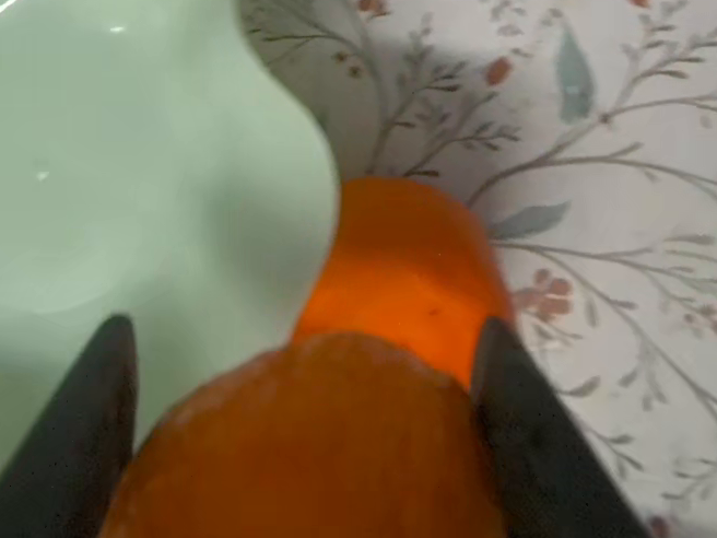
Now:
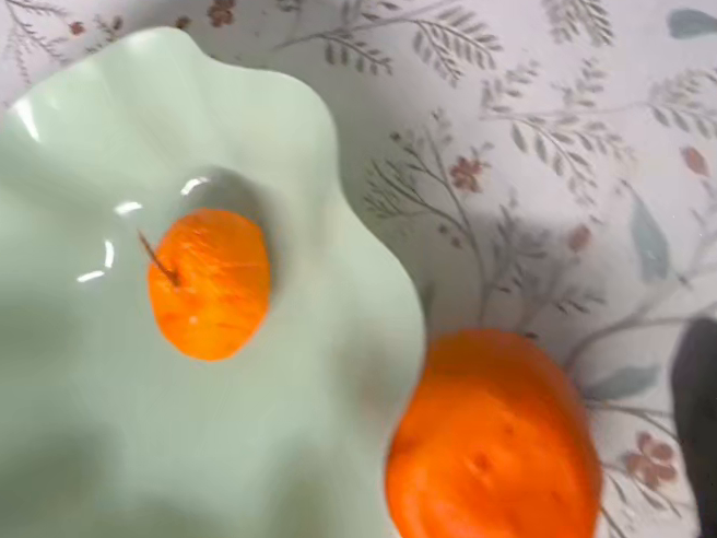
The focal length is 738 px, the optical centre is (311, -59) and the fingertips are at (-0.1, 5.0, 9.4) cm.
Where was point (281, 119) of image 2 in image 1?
out of view
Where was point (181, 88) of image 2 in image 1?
out of view
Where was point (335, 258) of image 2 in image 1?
[216, 92]
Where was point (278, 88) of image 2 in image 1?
out of view
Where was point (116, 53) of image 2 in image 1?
out of view
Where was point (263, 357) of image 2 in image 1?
[119, 195]
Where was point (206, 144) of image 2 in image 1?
out of view
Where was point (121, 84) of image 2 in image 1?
out of view
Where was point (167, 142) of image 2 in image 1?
out of view
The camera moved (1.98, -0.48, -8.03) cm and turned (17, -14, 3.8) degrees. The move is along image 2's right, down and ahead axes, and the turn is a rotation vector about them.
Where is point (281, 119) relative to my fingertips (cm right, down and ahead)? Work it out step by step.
Match in image 1: out of view, so can't triangulate
Estimated depth ≈ 29.1 cm
Right of the camera ≈ -1.2 cm
Down from the camera ≈ 6.6 cm
Offset = (right, down, depth) − fingertips = (-1.2, 6.6, 29.1) − (-0.1, 5.0, 9.4) = (-1.1, 1.6, 19.7) cm
Between the fingers? no
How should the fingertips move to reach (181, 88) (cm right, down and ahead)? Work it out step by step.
Match in image 1: out of view, so can't triangulate
Estimated depth ≈ 31.8 cm
Right of the camera ≈ -5.6 cm
Down from the camera ≈ 5.9 cm
Offset = (right, down, depth) − fingertips = (-5.6, 5.9, 31.8) − (-0.1, 5.0, 9.4) = (-5.5, 0.9, 22.4) cm
Between the fingers? no
